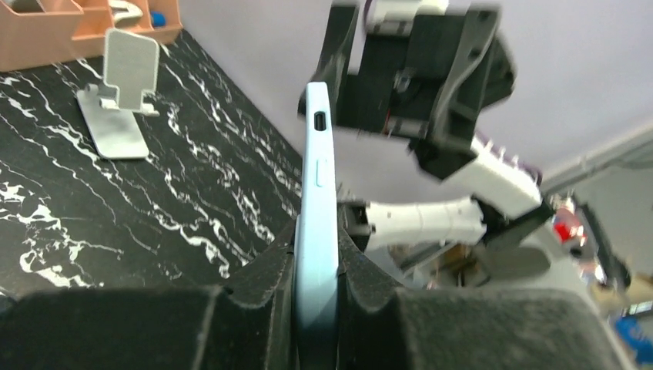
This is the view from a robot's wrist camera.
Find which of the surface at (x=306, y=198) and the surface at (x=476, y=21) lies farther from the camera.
The surface at (x=476, y=21)
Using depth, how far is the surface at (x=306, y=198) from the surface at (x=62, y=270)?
34.5 cm
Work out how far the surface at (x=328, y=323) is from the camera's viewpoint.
8.5 cm
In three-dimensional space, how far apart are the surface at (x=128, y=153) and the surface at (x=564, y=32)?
73.8 cm
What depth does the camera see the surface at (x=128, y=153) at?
45.1 cm
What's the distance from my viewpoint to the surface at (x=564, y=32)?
57.7 cm
